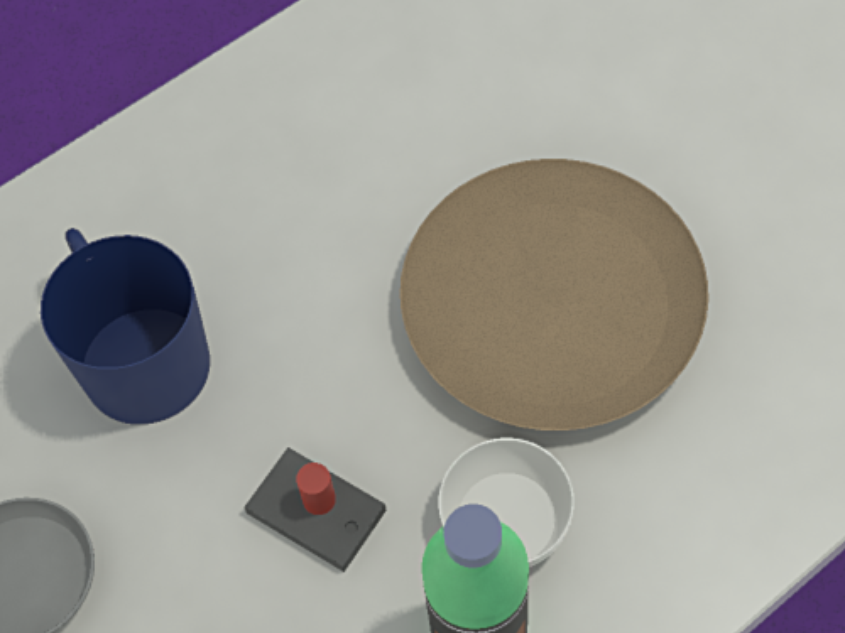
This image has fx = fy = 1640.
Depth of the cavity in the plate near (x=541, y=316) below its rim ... 1.9 centimeters
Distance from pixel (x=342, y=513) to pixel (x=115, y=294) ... 21.2 centimeters
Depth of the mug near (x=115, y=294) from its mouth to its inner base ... 9.0 centimeters
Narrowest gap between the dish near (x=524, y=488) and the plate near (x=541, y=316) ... 1.2 centimeters
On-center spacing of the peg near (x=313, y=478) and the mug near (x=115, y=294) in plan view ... 15.5 centimeters
